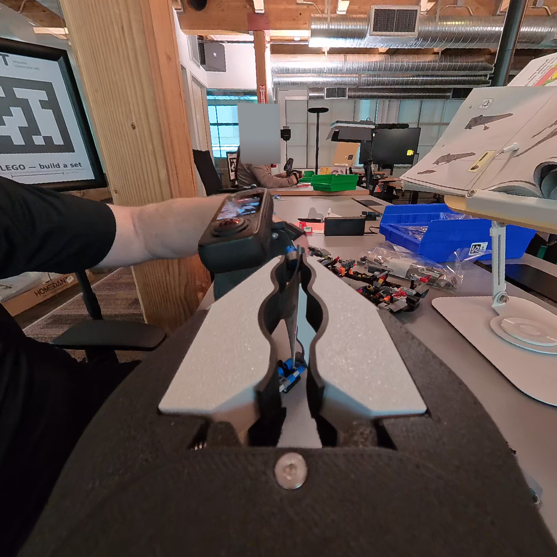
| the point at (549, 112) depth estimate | 13.5 inches |
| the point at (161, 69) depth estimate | 25.0 inches |
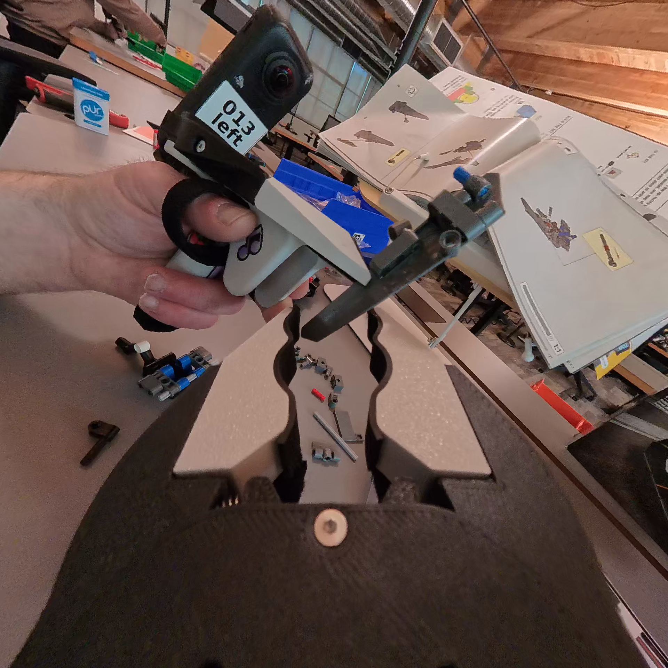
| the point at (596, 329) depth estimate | 11.0 inches |
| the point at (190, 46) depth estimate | 175.0 inches |
